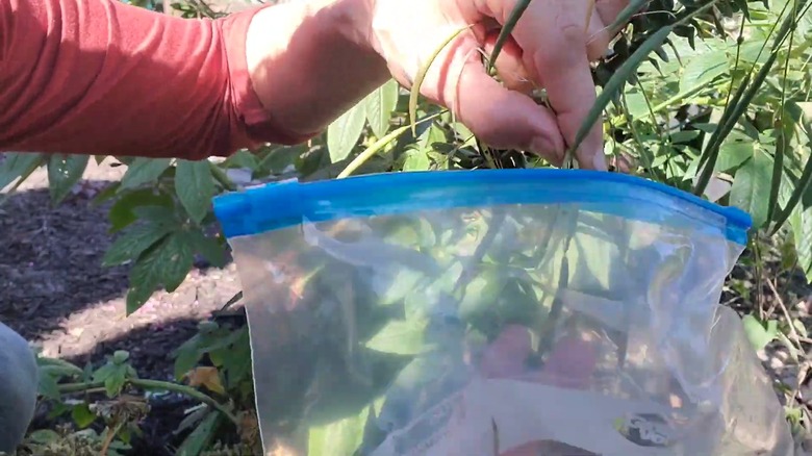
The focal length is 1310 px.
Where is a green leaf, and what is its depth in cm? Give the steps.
Pixel: (617, 82)
Edge pixels: (569, 149), (667, 26)
Span in the image = sqrt((667 - 569)^2 + (149 - 26)^2) = 157 px
Physical span: about 6.6 cm
Distance from the camera = focal length * physical span / span in the image = 1310 * 6.6 / 157 = 55.1 cm
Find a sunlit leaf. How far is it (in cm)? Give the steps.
Pixel: (753, 187)
Edge pixels: (753, 225), (757, 150)
Span in the image = sqrt((757 - 753)^2 + (225 - 150)^2) = 75 px
Physical span: about 5.0 cm
Distance from the camera = focal length * physical span / span in the image = 1310 * 5.0 / 75 = 87.3 cm
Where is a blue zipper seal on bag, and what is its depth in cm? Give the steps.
Pixel: (472, 194)
Edge pixels: (213, 202), (751, 219)
Span in the image = sqrt((751 - 213)^2 + (219 - 202)^2) = 538 px
Physical span: about 23.4 cm
Distance from the camera = focal length * physical span / span in the image = 1310 * 23.4 / 538 = 57.0 cm
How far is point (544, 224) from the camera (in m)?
0.57
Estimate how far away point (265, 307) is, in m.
0.59
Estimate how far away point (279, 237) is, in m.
0.58
